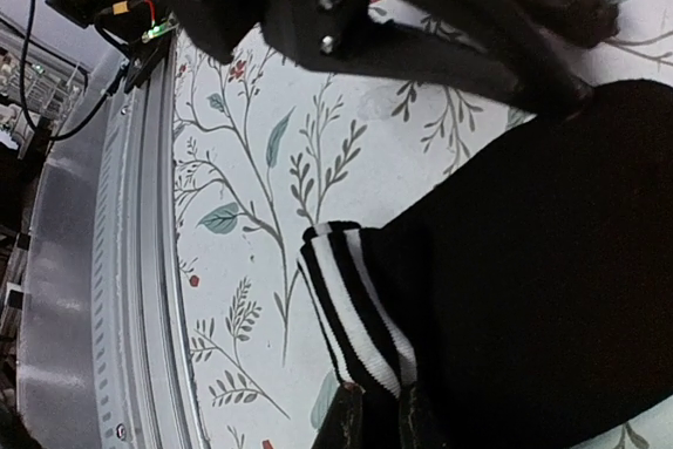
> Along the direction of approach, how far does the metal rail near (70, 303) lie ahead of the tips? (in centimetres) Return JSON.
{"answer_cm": 14.8}
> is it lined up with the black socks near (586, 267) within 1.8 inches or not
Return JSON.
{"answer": false}
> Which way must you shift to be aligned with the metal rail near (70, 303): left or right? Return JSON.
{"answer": "left"}
